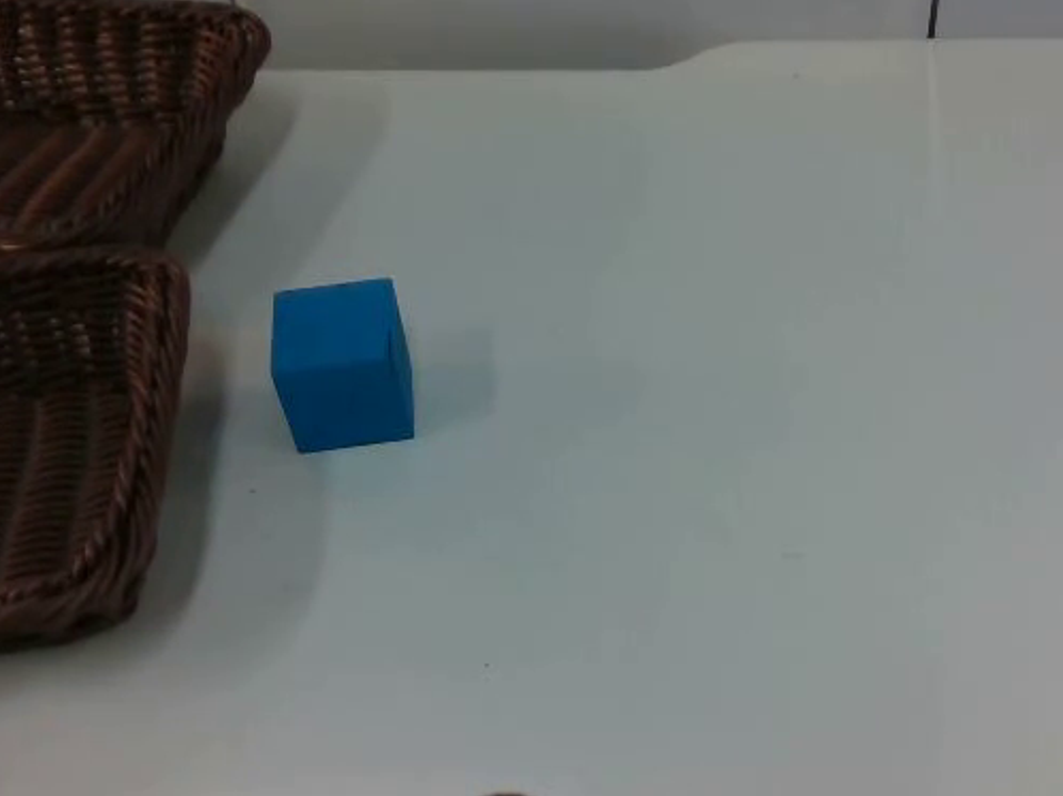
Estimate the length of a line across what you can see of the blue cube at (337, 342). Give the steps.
True span ≈ 6.6 cm
Edges: (330, 287), (350, 444)
Apparent span = √((350 - 330)² + (444 - 287)²) = 158 px
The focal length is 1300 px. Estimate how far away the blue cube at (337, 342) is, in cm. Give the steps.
Depth = focal length · true span / apparent span = 1300 · 6.6 / 158 = 54.3 cm
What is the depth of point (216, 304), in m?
0.627
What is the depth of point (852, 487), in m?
0.524
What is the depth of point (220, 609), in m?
0.506
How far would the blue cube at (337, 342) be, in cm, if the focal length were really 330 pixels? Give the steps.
Depth = focal length · true span / apparent span = 330 · 6.6 / 158 = 13.8 cm
